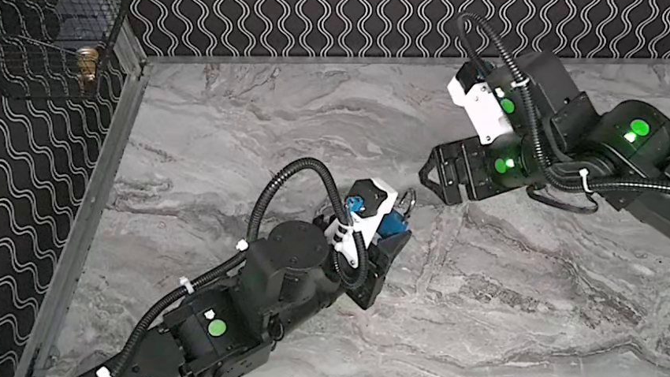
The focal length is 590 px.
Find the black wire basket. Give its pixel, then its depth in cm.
(41, 25), 94.2 cm
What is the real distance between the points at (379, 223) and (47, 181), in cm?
64.2
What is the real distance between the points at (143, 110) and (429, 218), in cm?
59.5
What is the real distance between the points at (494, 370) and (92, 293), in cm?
62.2
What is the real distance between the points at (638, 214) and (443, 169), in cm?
20.6
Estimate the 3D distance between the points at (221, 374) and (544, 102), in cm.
37.2
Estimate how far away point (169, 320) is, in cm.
53.1
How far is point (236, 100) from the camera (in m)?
1.161
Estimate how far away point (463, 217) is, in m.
0.998
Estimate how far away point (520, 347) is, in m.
0.863
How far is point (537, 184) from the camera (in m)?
0.572
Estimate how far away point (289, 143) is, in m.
1.094
